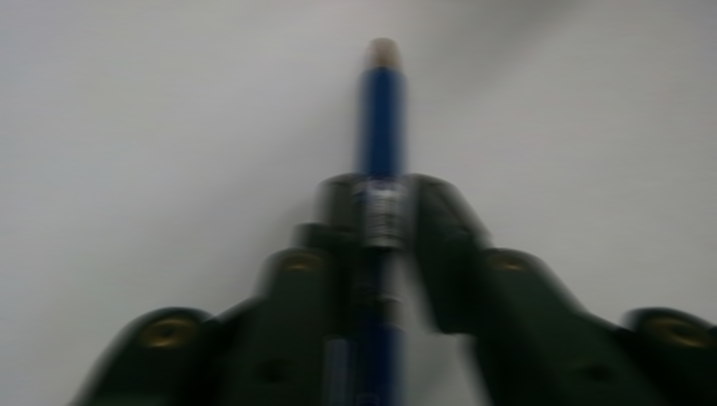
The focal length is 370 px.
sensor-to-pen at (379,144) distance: 101 millimeters
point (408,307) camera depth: 102 millimeters
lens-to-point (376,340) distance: 85 millimeters
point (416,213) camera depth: 92 millimeters
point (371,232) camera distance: 92 millimeters
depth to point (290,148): 121 millimeters
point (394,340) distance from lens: 86 millimeters
